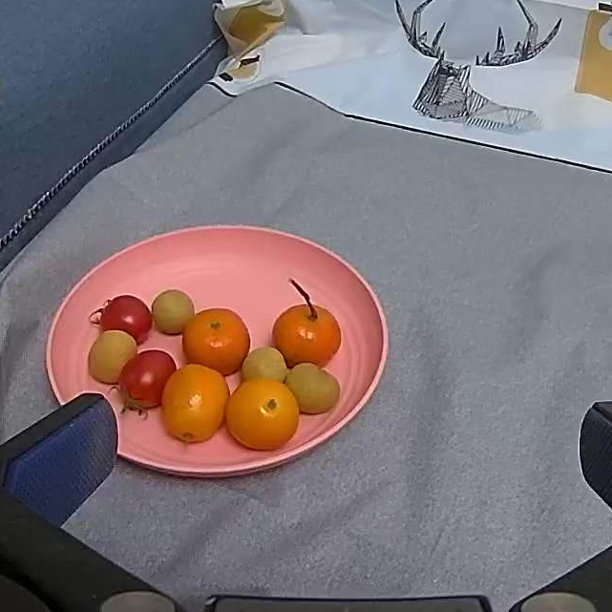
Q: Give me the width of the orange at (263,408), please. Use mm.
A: 37 millimetres
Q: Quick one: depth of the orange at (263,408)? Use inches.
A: 13.8 inches
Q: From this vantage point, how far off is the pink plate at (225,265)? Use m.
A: 0.472 metres
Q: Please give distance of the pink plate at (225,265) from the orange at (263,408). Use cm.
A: 14.3 centimetres
